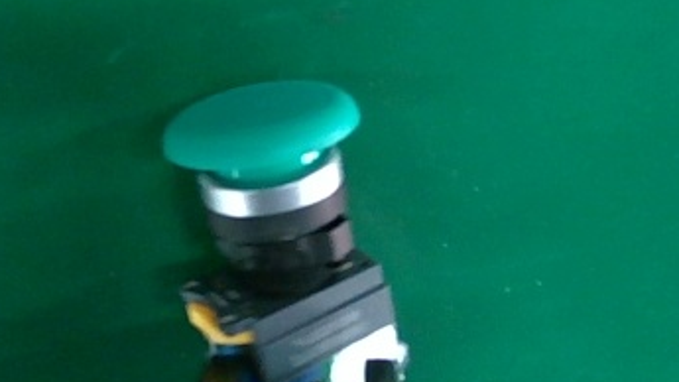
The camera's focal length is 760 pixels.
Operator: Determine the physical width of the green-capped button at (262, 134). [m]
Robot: 0.037
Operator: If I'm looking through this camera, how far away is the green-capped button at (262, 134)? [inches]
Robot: 5.7
